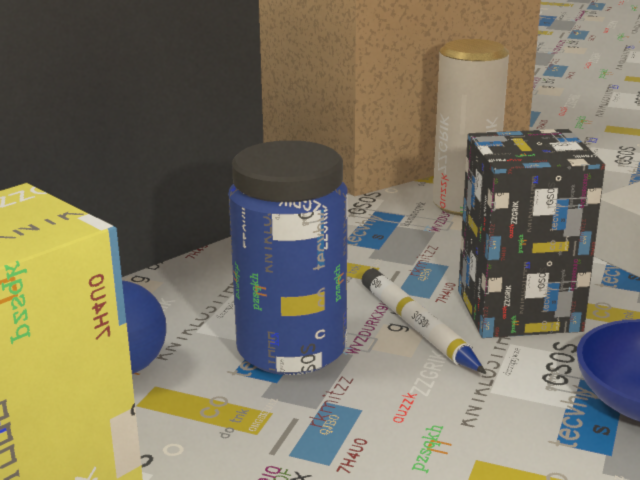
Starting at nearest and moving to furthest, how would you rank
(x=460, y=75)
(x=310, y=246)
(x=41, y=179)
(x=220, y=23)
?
(x=310, y=246), (x=41, y=179), (x=220, y=23), (x=460, y=75)

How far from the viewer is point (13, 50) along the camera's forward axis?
59.2 centimetres

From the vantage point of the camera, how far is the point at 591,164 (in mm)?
579

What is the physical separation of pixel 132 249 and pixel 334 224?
207 mm

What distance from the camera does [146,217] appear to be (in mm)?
701

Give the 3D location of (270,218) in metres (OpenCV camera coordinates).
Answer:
(-0.027, -0.012, 0.537)

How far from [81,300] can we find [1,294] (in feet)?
0.112

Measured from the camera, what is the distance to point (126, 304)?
56.0cm

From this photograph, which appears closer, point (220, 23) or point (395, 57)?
point (220, 23)

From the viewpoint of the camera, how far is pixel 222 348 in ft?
2.016

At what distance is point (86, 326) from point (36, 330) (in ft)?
0.071

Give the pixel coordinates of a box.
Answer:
[528, 231]

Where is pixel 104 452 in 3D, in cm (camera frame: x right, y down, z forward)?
(-8.8, 8.7, 40.0)

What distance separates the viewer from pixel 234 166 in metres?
0.550

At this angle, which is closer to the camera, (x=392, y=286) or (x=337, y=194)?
(x=337, y=194)

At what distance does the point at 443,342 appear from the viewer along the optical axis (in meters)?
0.598

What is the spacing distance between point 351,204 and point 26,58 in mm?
311

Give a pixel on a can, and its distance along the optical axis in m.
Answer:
(465, 110), 0.754 m

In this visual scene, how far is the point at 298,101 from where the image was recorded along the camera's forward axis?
0.874 metres
